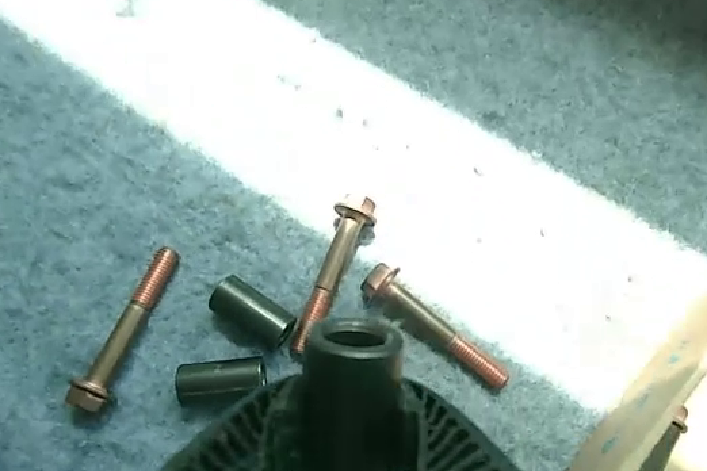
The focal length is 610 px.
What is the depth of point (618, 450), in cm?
22.5
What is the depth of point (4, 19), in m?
0.297
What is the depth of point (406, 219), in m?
0.284
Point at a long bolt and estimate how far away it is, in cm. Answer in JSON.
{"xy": [90, 389], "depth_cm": 24.0}
